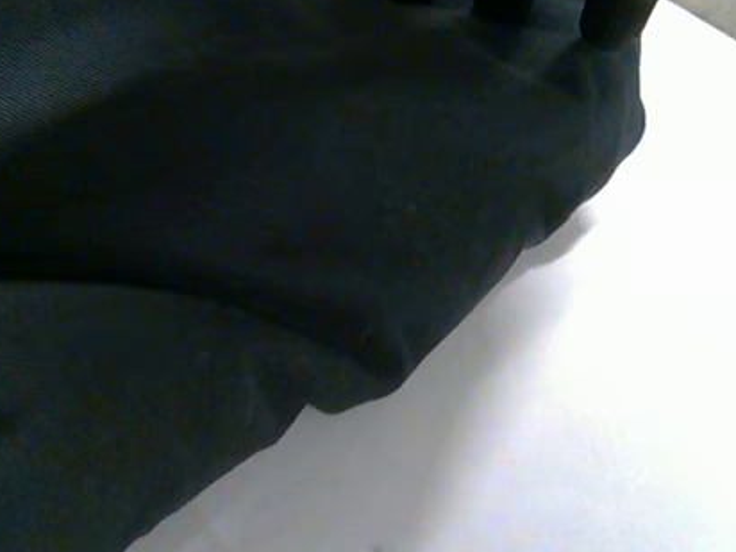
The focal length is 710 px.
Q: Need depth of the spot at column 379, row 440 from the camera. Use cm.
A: ~14.4 cm
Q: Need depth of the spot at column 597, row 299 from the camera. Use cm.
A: ~21.0 cm
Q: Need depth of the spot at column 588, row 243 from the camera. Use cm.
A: ~23.0 cm
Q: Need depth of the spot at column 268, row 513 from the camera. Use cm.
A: ~12.4 cm
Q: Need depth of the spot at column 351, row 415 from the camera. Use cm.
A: ~14.6 cm
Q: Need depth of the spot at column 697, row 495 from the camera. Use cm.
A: ~16.8 cm
